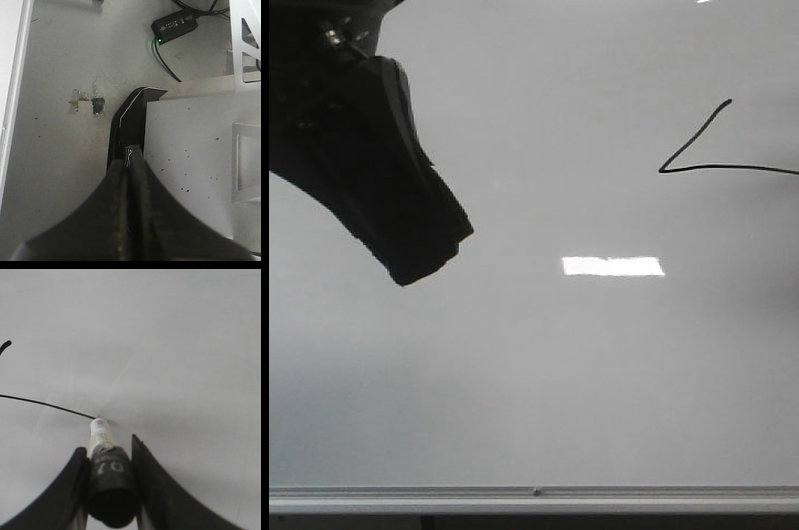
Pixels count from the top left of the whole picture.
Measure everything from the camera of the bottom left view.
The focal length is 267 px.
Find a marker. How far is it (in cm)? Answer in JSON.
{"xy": [107, 473], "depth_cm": 10.1}
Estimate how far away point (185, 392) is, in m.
0.250
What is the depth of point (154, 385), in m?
0.256
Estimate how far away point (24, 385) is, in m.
0.280
